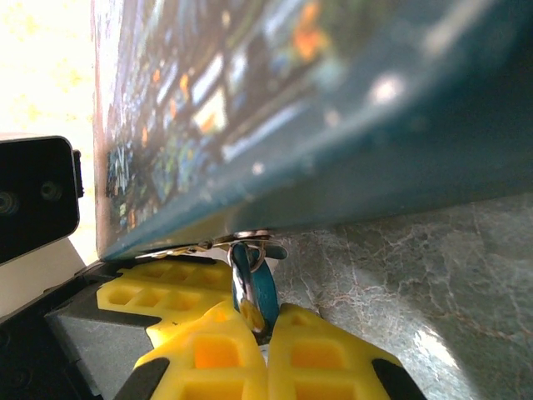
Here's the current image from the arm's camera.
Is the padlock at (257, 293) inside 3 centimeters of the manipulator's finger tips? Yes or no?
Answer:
yes
